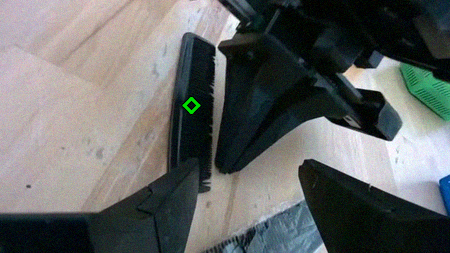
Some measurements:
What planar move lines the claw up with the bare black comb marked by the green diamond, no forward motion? Left 0.033 m and up 0.017 m.
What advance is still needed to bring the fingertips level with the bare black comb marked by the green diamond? Approximately 0.053 m.
